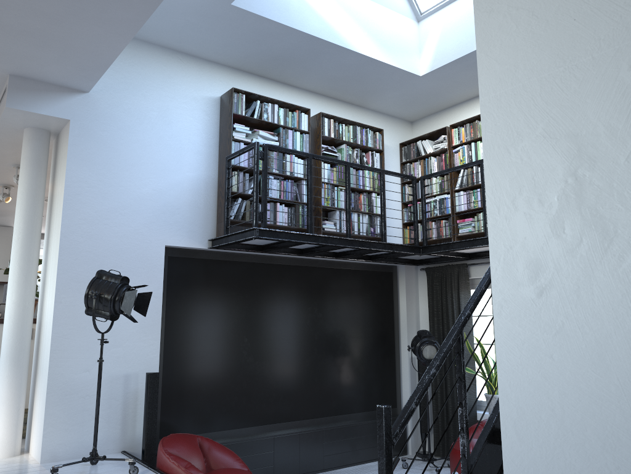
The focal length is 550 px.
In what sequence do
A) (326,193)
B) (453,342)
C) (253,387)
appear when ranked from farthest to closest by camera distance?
(326,193)
(253,387)
(453,342)

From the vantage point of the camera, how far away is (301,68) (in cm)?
627

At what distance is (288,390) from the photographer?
617cm

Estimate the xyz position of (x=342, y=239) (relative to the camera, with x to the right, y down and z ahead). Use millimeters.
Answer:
(277, 248, 5636)

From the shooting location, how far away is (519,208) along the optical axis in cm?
118

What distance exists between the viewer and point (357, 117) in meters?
7.34

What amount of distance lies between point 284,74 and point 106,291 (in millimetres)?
3352

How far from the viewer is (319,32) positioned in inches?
221

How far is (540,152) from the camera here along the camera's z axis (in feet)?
3.80

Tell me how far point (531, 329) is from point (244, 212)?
4.84 metres

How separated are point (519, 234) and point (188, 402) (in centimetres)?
497

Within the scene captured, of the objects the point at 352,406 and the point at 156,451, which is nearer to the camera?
the point at 156,451

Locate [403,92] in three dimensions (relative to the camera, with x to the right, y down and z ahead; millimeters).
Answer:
(1127, -1555, 6959)

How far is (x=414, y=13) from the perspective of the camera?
21.4ft

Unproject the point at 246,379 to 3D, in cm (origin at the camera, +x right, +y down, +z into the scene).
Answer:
(-75, 177, 588)

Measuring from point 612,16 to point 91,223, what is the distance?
15.8 ft

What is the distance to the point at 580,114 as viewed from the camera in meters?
1.10

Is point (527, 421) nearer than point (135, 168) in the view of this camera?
Yes

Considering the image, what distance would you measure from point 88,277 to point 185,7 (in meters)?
2.63

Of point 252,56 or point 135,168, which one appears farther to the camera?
point 252,56

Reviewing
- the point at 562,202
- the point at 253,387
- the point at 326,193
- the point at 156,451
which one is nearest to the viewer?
the point at 562,202

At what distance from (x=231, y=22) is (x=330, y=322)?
361cm

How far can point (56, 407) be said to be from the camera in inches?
183
